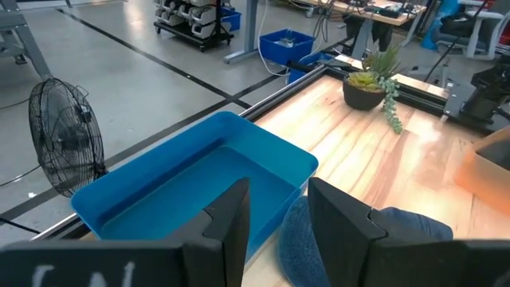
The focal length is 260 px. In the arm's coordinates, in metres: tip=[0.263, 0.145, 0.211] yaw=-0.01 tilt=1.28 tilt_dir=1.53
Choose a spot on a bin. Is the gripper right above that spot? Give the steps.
Bin: at (199, 179)
Going straight down, the gripper lands: below the picture
Error right in the picture ≈ -0.080 m
Error up in the picture ≈ 0.206 m
Picture right, in the arm's axes = (cos(yaw), sin(yaw)) = (cos(-0.01), sin(-0.01)) = (1.000, -0.010)
Picture up, in the arm's axes = (-sin(yaw), cos(yaw)) = (0.010, 1.000)
Move = error right × picture right + error up × picture up = -0.080 × (1.000, -0.010) + 0.206 × (0.010, 1.000) = (-0.078, 0.207) m
Goal = tip + move = (0.263, 0.145) + (-0.078, 0.207) = (0.185, 0.352) m
Distance to move = √((-0.078)² + 0.207²) = 0.221 m
Lined up (within 0.02 m)? 0.221 ≥ 0.02, so no
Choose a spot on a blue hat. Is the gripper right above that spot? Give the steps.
Blue hat: at (300, 249)
Going straight down, the gripper lands: below the picture
Error right in the picture ≈ 0.054 m
Error up in the picture ≈ 0.088 m
Picture right, in the arm's axes = (cos(yaw), sin(yaw)) = (cos(-0.01), sin(-0.01)) = (1.000, -0.010)
Picture up, in the arm's axes = (-sin(yaw), cos(yaw)) = (0.010, 1.000)
Move = error right × picture right + error up × picture up = 0.054 × (1.000, -0.010) + 0.088 × (0.010, 1.000) = (0.055, 0.087) m
Goal = tip + move = (0.263, 0.145) + (0.055, 0.087) = (0.318, 0.232) m
Distance to move = √(0.055² + 0.087²) = 0.103 m
Lined up (within 0.02 m)? 0.103 ≥ 0.02, so no
